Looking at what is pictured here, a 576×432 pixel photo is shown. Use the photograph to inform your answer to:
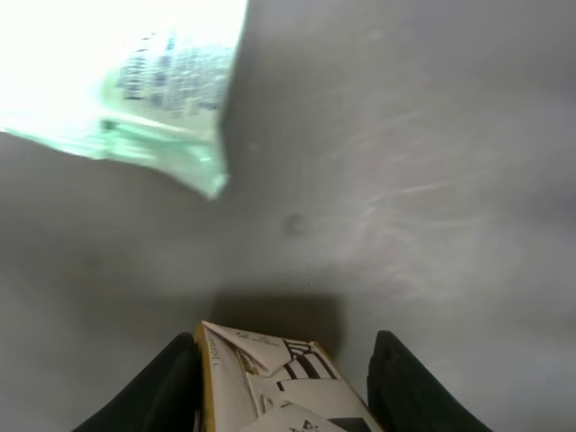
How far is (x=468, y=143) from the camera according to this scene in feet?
0.38

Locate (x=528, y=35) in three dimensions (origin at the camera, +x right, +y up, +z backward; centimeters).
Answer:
(7.0, 5.3, -11.5)

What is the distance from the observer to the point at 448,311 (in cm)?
11.9

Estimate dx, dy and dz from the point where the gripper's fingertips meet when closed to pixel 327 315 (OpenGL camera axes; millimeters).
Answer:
(16, 4, -25)

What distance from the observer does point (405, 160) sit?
0.12 metres

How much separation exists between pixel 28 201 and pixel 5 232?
0.01 m

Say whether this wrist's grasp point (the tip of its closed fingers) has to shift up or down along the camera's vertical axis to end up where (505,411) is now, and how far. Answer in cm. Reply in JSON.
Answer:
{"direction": "down", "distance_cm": 2.5}

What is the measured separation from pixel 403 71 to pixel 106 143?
0.286 feet

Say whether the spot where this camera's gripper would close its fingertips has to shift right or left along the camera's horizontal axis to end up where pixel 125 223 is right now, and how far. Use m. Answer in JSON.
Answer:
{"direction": "left", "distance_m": 0.046}

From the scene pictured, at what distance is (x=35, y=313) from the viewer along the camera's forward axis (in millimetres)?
120

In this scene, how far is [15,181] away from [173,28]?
0.07 metres

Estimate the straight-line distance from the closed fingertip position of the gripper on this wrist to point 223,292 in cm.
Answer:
3.1

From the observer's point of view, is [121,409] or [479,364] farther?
[479,364]

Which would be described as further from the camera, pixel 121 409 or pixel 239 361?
pixel 239 361

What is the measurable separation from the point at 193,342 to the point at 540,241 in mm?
103

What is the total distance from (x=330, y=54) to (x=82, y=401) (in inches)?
5.26

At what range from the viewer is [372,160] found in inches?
4.63

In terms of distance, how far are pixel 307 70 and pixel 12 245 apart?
0.11 meters

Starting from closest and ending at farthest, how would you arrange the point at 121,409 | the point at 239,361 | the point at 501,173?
the point at 121,409 < the point at 239,361 < the point at 501,173

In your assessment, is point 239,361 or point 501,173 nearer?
point 239,361

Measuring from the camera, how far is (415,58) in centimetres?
11.6

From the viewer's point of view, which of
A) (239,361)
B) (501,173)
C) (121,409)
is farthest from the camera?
(501,173)

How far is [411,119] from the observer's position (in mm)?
117

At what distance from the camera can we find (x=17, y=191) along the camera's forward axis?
118mm

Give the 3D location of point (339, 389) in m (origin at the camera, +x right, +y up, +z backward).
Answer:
(0.011, -0.036, -0.081)

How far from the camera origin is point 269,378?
3.18 inches

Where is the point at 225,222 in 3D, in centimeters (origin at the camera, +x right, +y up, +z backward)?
(-1.9, -0.2, -11.9)
